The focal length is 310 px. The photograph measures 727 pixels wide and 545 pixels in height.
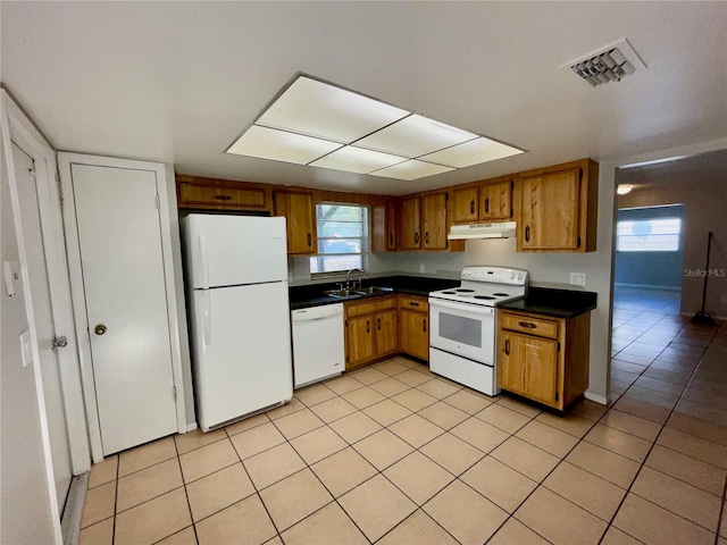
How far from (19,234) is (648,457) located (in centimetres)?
378

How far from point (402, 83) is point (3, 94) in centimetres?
160

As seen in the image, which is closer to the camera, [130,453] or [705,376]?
[130,453]

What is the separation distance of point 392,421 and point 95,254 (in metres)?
2.55

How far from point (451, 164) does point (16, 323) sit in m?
2.91

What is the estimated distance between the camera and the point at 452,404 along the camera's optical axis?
2.86 meters

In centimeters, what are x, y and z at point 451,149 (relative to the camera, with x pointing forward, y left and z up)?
(235, -67, 93)

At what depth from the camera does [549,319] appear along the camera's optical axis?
2.58 meters

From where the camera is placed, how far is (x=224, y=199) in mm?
2949

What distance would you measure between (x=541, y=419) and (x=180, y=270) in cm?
319

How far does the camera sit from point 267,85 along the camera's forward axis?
4.26 feet

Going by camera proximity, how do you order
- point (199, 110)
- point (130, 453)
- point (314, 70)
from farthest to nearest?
point (130, 453) → point (199, 110) → point (314, 70)

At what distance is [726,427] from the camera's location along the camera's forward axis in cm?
238

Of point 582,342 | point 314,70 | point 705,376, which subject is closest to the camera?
point 314,70

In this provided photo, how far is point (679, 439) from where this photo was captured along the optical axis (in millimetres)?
2262

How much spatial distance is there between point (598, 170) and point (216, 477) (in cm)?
379

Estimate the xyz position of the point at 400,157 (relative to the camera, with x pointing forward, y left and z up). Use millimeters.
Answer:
(2555, -304, 949)

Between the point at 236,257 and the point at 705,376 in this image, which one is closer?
the point at 236,257

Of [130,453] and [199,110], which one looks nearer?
[199,110]

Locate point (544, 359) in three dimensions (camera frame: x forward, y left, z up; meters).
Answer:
(2.63, -1.53, -0.74)

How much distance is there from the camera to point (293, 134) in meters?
2.01

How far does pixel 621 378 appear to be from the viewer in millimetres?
3271

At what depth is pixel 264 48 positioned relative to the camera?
105cm
